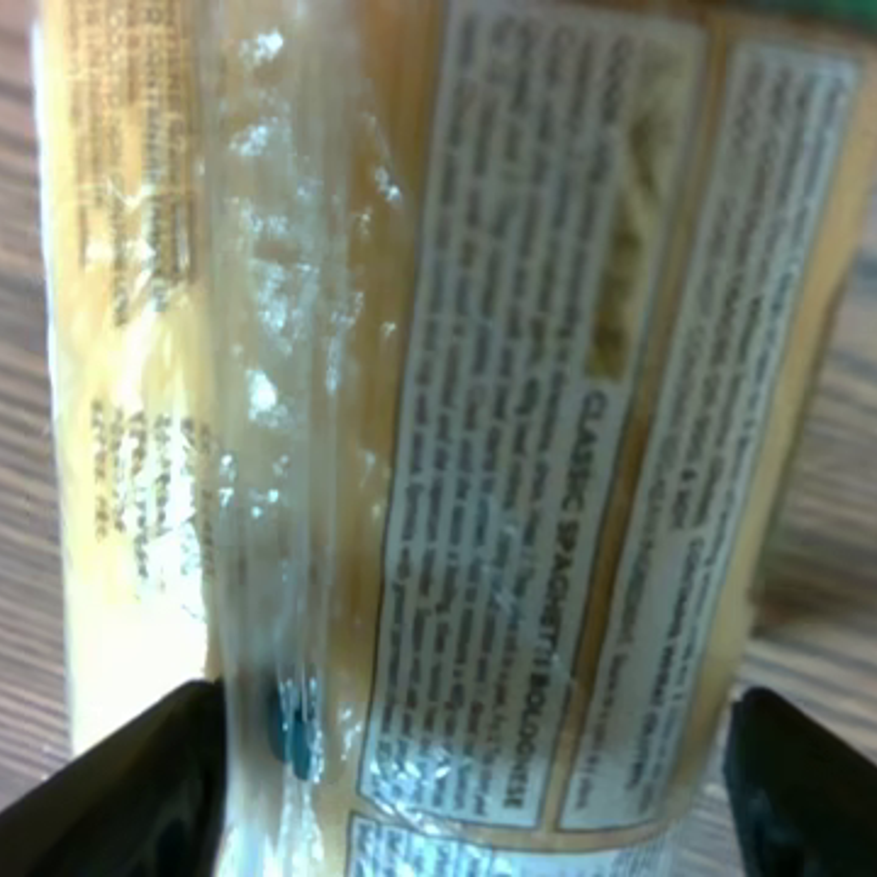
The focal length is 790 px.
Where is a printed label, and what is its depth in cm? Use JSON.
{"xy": [788, 84], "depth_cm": 6.7}
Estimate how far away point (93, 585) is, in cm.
9.9
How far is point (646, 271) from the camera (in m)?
0.069
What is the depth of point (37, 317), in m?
0.110
